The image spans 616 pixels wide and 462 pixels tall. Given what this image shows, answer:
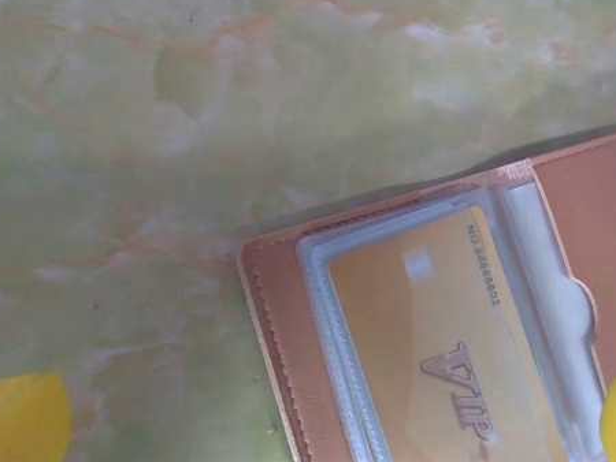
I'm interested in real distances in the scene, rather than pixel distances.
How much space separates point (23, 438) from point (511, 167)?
155 millimetres

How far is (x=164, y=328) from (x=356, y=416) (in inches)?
2.19

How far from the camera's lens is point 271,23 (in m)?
0.156

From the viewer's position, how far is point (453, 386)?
6.04 inches

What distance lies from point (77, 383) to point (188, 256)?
0.038 m

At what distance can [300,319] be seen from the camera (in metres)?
0.147

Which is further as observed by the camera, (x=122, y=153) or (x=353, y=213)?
(x=353, y=213)

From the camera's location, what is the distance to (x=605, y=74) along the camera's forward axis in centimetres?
20.4

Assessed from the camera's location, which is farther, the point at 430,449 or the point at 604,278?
the point at 604,278

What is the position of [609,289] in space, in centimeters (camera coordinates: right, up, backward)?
(10.5, -2.0, -18.4)

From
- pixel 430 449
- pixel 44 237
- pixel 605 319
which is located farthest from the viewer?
pixel 605 319

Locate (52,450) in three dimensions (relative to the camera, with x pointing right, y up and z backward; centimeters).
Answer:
(-4.3, -3.7, -9.4)

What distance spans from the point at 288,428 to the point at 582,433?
96 mm

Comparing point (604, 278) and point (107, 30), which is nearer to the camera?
point (107, 30)

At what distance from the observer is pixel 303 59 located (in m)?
0.158

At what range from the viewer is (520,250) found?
0.170m

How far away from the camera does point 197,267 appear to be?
14.0 centimetres

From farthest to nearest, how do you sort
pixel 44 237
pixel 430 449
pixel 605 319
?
1. pixel 605 319
2. pixel 430 449
3. pixel 44 237

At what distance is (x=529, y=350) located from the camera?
16.4cm

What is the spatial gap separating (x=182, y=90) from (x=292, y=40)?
0.037m

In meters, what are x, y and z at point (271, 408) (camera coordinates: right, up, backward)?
(-0.009, -0.046, -0.143)

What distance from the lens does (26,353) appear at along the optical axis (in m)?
0.125

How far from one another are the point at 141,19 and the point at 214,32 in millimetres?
19
